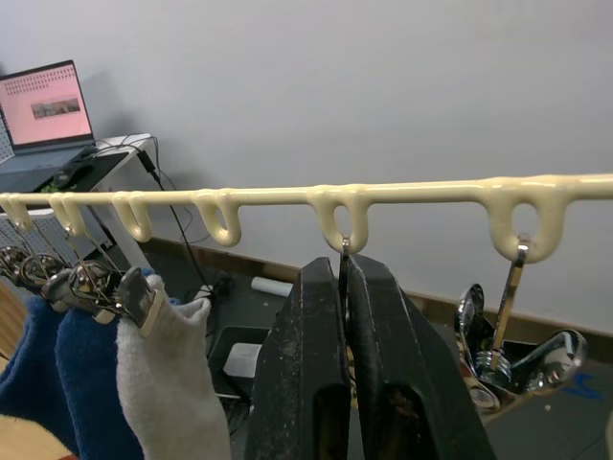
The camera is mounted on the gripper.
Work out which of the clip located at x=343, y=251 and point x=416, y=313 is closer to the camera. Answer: That would be point x=416, y=313.
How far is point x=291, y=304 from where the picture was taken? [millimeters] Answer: Approximately 77 millimeters.
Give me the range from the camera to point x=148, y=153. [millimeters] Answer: Looks like 1061 millimeters.
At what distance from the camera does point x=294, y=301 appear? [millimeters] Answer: 77 millimeters, roughly.
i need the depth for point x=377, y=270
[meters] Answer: Its depth is about 0.087 meters.
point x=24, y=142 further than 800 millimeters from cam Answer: yes
